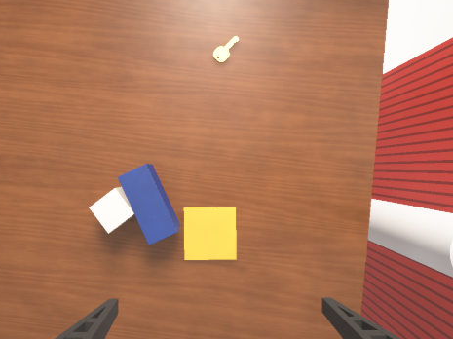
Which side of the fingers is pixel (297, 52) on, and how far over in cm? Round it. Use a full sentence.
The side-to-side move that centers the gripper on pixel (297, 52) is 13 centimetres right.
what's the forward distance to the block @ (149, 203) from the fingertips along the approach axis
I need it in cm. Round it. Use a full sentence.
Projected onto the approach axis, the distance from the fingertips to the block @ (149, 203) comes to 20 centimetres.
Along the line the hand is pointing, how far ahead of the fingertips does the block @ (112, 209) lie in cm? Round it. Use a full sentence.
Moving straight along its axis, the tool tip reaches the level of the block @ (112, 209) after 20 centimetres.
